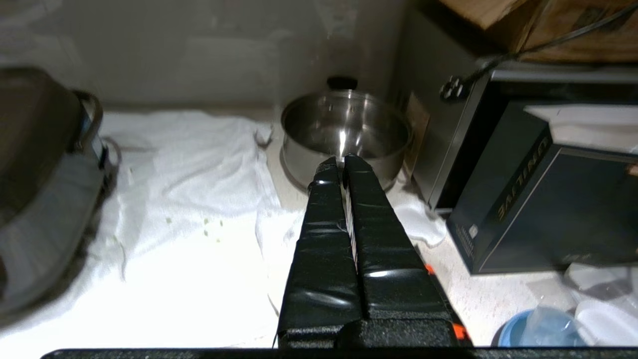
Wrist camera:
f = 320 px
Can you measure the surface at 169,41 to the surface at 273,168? 34.9 centimeters
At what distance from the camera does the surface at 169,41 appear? 67.6 centimeters
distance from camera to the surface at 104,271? 46.0 centimeters
